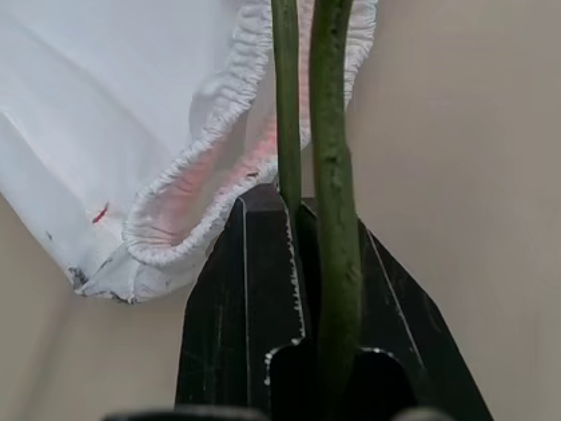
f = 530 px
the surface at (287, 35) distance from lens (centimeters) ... 8.8
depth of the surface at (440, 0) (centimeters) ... 19.2
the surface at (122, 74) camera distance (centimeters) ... 18.6
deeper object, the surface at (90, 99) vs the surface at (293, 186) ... surface at (90, 99)
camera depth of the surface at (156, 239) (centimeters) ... 13.0
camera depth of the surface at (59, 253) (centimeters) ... 14.8
